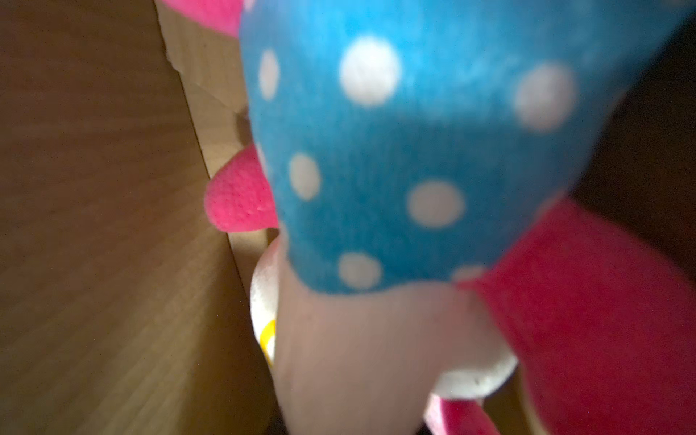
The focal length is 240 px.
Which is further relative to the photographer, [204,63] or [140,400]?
[204,63]

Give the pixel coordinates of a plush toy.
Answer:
(414, 150)

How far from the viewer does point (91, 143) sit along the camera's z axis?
71mm

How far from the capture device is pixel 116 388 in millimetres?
74

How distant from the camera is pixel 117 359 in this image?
7.5 centimetres

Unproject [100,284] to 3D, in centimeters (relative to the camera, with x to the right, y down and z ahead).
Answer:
(-7.1, 2.0, 7.2)

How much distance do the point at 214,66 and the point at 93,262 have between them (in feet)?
0.262

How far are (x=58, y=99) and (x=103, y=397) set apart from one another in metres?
0.078

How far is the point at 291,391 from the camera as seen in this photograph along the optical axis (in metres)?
0.063

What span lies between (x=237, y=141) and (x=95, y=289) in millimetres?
71

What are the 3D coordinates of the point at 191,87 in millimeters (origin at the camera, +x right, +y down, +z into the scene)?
(-66, -50, 107)

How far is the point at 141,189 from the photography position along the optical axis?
0.086 m

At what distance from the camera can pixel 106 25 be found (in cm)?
7.6

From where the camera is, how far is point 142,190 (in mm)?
86

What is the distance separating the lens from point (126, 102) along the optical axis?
3.25 inches

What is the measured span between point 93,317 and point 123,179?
0.128ft

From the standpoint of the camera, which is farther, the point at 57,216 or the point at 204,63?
the point at 204,63

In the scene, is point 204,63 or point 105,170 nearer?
point 105,170
